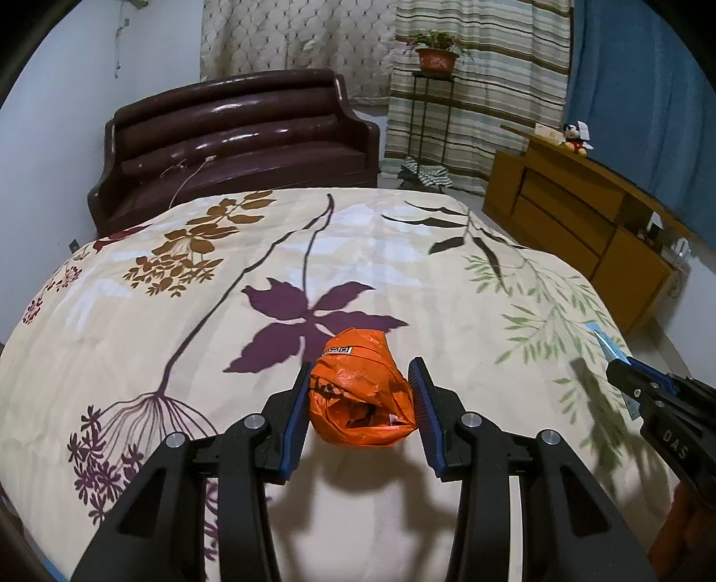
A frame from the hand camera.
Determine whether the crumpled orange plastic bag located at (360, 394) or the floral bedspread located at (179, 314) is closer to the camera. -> crumpled orange plastic bag
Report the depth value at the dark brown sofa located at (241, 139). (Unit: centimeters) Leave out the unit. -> 151.1
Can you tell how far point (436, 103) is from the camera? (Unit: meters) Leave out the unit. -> 1.566
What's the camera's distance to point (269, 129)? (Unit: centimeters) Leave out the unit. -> 159.8
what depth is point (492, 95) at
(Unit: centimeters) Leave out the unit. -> 144.6
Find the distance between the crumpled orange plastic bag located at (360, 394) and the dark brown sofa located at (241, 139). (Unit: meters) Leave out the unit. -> 1.995
